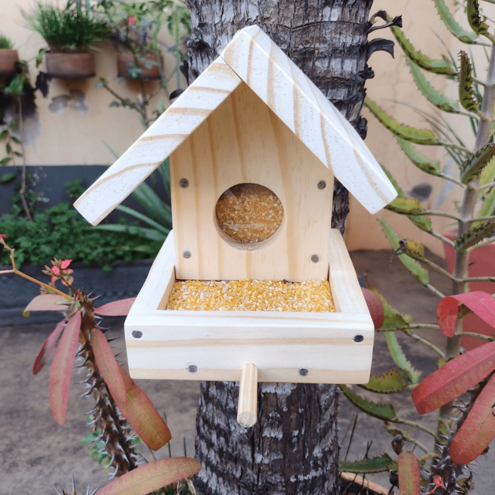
Q: Next: overall length of the terracotta flower pot located at (70, 65).
A: 0.5 ft.
Q: Give me the depth of the terracotta flower pot located at (70, 65).
A: 7.4 ft.
